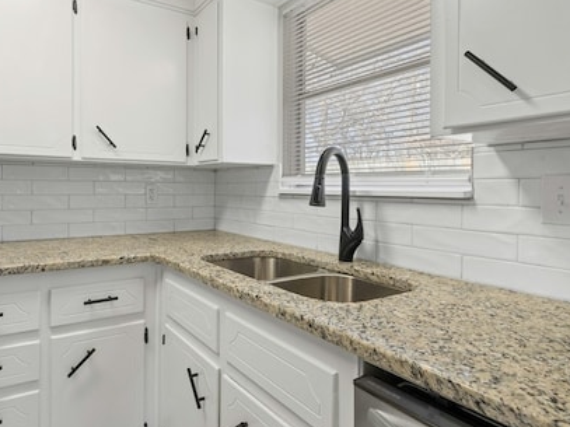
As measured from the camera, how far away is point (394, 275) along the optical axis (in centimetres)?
134

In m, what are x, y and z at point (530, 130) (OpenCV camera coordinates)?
(0.57, -0.20, 1.00)

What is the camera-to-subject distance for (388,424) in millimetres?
728

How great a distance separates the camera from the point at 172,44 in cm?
200

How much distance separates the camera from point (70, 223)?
1.96 meters

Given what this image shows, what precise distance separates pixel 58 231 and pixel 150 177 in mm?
610

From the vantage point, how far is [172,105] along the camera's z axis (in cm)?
202

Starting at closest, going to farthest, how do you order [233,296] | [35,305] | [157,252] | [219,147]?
1. [233,296]
2. [35,305]
3. [157,252]
4. [219,147]

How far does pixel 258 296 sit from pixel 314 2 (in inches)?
59.4

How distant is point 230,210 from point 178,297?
100 cm

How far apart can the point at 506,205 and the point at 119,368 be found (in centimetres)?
153

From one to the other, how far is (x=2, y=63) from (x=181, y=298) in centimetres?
129

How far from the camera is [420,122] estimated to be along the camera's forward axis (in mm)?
1478

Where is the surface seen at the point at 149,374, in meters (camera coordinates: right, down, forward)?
(-0.60, 0.70, 1.64)

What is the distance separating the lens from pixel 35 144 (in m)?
1.58

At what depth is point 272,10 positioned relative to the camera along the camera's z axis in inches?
79.0

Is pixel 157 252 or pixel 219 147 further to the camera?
pixel 219 147

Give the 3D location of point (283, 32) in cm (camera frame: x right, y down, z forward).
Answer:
(-2, -97, 203)

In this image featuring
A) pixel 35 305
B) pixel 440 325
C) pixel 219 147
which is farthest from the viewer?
pixel 219 147

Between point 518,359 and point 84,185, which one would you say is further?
point 84,185

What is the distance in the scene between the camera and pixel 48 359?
4.50 ft

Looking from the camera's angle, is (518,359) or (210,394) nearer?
(518,359)

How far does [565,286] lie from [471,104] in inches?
21.9
